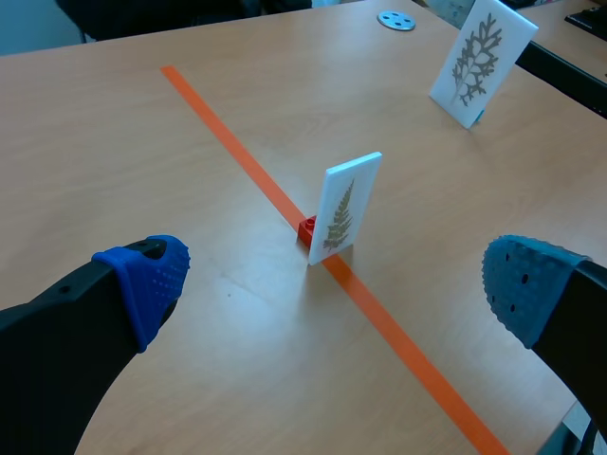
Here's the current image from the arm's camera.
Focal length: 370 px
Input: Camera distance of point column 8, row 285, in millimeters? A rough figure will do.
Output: 296 millimeters
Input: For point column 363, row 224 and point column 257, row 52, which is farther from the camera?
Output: Point column 257, row 52
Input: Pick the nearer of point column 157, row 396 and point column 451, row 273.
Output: Point column 157, row 396
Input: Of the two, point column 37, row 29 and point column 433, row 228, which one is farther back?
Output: Point column 37, row 29
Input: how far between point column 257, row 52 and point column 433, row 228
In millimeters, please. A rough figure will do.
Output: 371 millimeters
